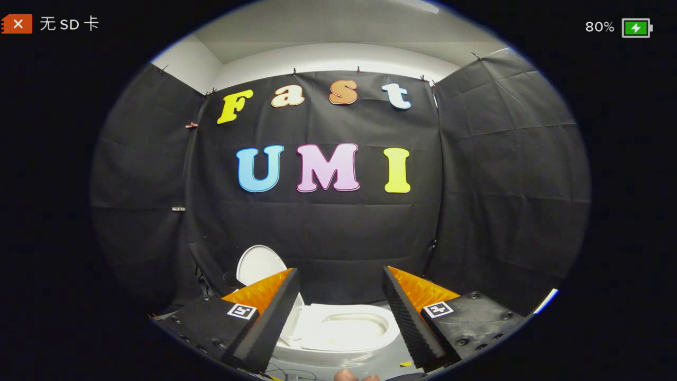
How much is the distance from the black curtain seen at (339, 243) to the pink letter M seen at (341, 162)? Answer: 0.55 m
